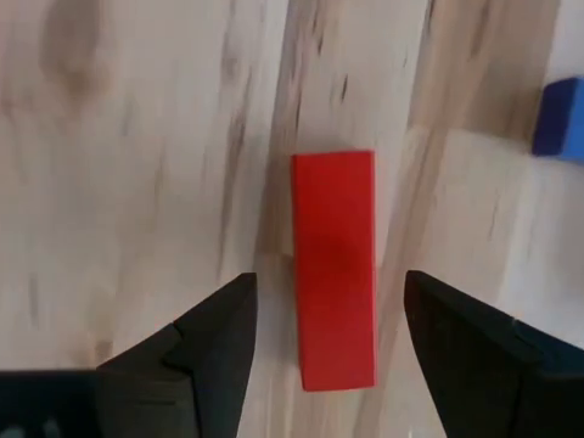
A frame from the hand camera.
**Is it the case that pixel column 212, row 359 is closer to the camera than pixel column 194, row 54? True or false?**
True.

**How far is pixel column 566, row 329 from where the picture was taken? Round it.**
Roughly 14 cm from the viewpoint.

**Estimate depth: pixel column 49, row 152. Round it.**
That's 12 cm.

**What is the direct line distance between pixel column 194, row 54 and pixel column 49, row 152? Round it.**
Roughly 6 cm in a straight line.

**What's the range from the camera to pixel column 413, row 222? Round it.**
13 cm.

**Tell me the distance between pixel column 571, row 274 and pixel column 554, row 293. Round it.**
They're about 1 cm apart.

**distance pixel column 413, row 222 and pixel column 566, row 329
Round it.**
Around 7 cm.

